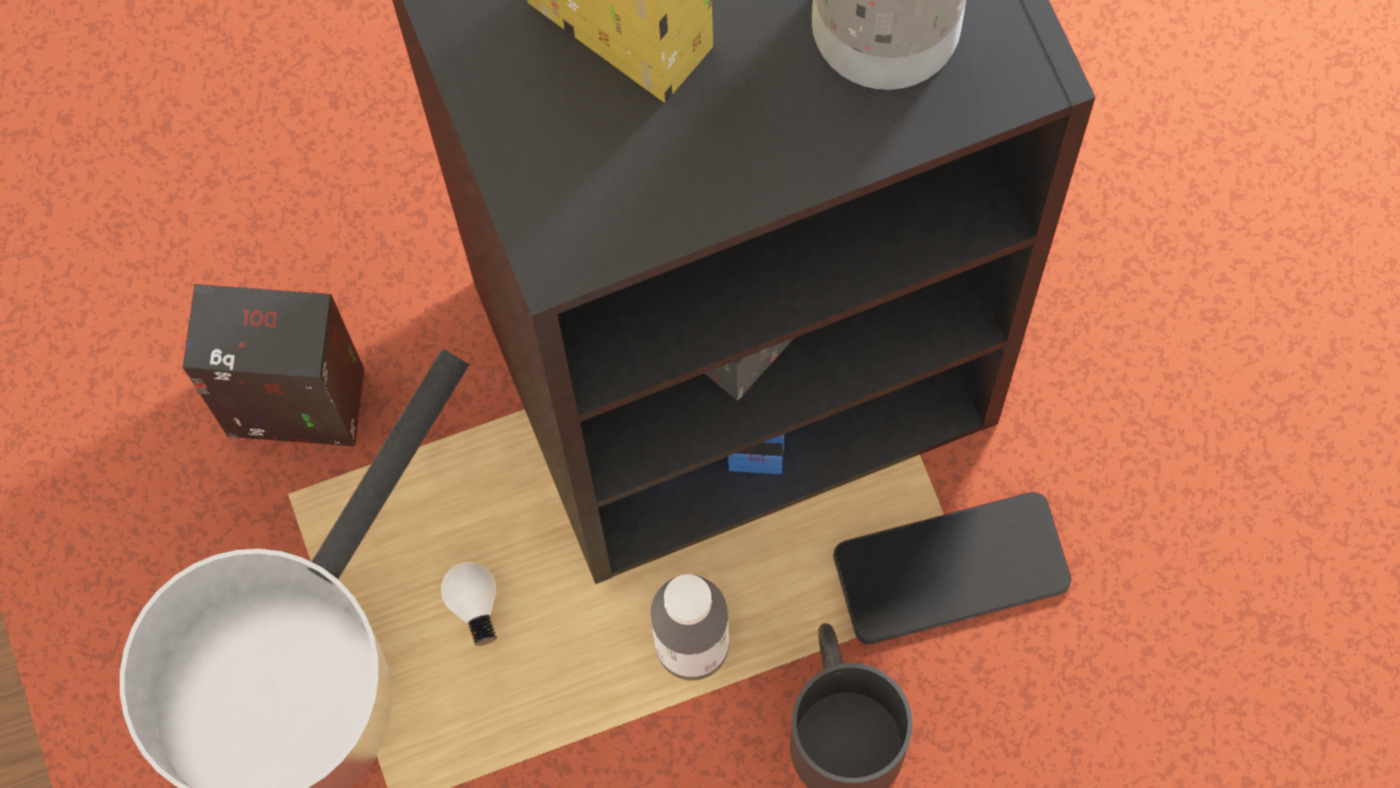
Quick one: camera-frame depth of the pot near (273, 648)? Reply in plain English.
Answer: Relative to the camera, the pot near (273, 648) sits at a depth of 6.5 feet.
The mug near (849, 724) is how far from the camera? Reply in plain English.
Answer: Measured from the camera, the mug near (849, 724) is 6.4 feet away.
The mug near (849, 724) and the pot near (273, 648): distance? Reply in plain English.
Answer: The pot near (273, 648) lies at a distance from the mug near (849, 724) of about 1.3 feet.
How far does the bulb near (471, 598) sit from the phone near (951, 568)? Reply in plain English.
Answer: Measured point to point, the phone near (951, 568) and the bulb near (471, 598) are 1.1 feet apart.
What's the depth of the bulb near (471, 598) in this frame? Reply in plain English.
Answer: From where the picture was taken, the bulb near (471, 598) is about 6.4 feet away.
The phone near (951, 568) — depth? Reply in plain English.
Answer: The phone near (951, 568) appears at a camera distance of 6.5 feet.
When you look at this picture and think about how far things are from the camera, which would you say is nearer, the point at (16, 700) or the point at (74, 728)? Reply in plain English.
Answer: Comparing the point at (16, 700) and the point at (74, 728), the smaller distance from the camera belongs to the point at (74, 728).
